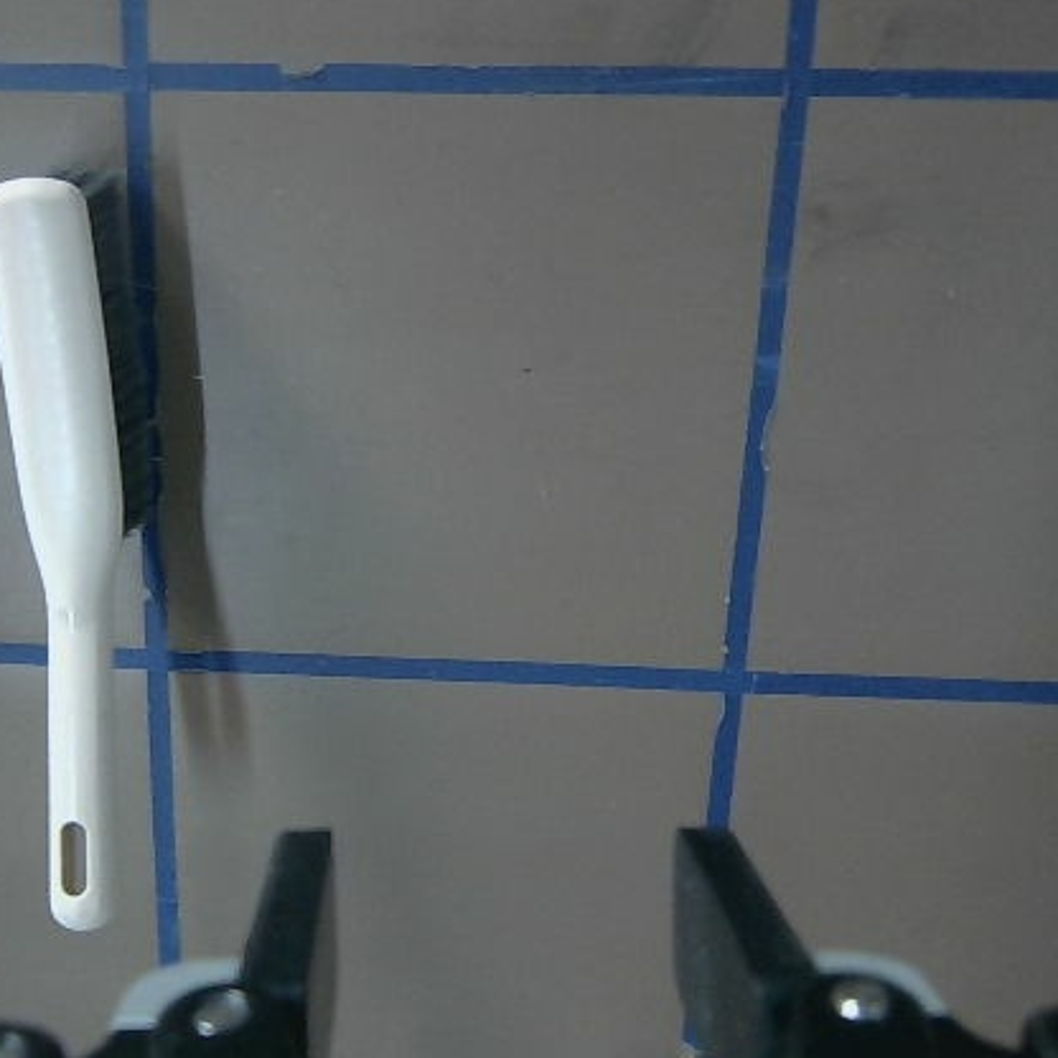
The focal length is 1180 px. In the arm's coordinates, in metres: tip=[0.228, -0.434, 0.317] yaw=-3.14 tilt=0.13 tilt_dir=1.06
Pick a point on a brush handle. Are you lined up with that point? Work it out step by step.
Brush handle: pixel (36, 217)
Where the gripper would land: (502, 449)
Gap right in the picture ≈ -0.158 m
Gap up in the picture ≈ 0.093 m
Picture right, in the arm's axes = (cos(yaw), sin(yaw)) = (cos(-3.14), sin(-3.14)) = (-1.000, -0.002)
Picture up, in the arm's axes = (-sin(yaw), cos(yaw)) = (0.002, -1.000)
Move = gap right · picture right + gap up · picture up = -0.158 · (-1.000, -0.002) + 0.093 · (0.002, -1.000) = (0.158, -0.093) m
Goal = tip + move = (0.228, -0.434) + (0.158, -0.093) = (0.386, -0.527) m
Distance to move = √(0.158² + (-0.093)²) = 0.183 m
Lined up (within 0.02 m)? 0.183 ≥ 0.02, so no
